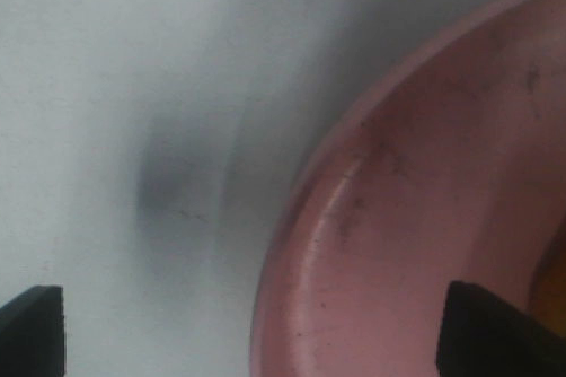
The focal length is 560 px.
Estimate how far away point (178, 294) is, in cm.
17.6
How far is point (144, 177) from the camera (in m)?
0.164
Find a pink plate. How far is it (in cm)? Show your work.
Pixel: (450, 177)
Endpoints: (315, 153), (538, 260)
Apparent span = sqrt((538 - 315)^2 + (260 - 153)^2) = 247 px
Actual span ≈ 7.9 cm
Depth = focal length * actual span / apparent span = 560 * 7.9 / 247 = 17.9 cm
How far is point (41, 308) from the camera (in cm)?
10.5
